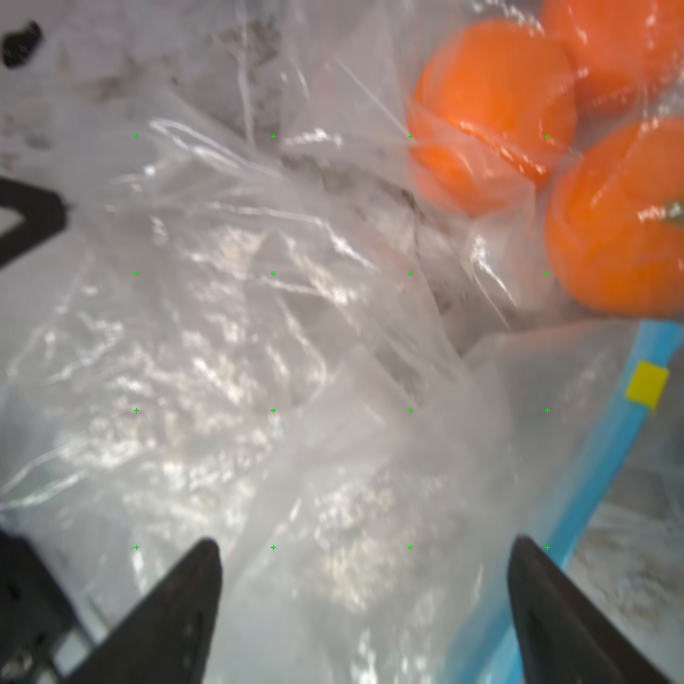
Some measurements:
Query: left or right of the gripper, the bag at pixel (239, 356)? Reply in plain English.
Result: To grasp the bag at pixel (239, 356), the jaws have to slide left.
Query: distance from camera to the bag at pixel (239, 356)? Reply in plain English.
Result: The camera is separated from the bag at pixel (239, 356) by 246 millimeters.
